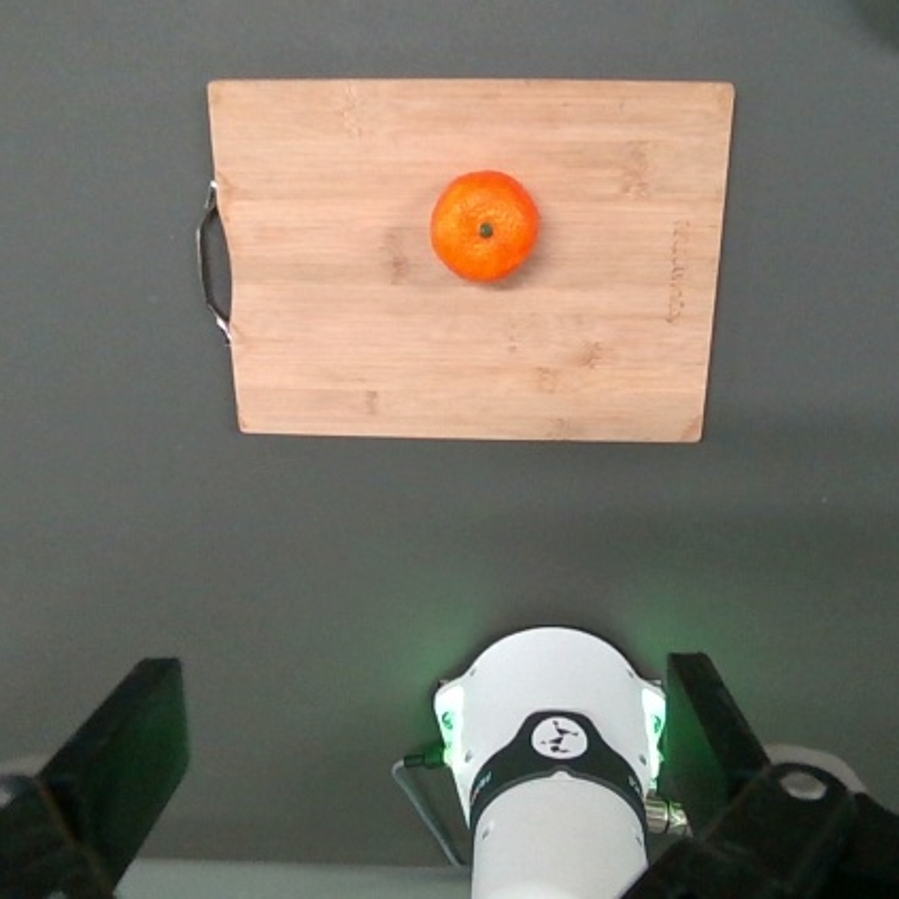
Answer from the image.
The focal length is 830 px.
Query: if the hand moves 230 millimeters straight ahead, does it still fall short of the cutting board near (358, 336)
Result: Yes
Query: You're looking through the wrist camera. How would you move to aim straight at the cutting board near (358, 336)?
Result: Left by 74 millimeters; up by 68 millimeters
Query: In the approach direction, what's the distance between the fingertips and the orange near (485, 217)?
Result: Approximately 332 millimeters
Query: Along the hand's up/down axis, how far is the orange near (485, 217) from the gripper's pointing line?
Result: Up by 139 millimeters
Query: Is the orange near (485, 217) on the left or right of the gripper as seen in the photo?
Result: Right
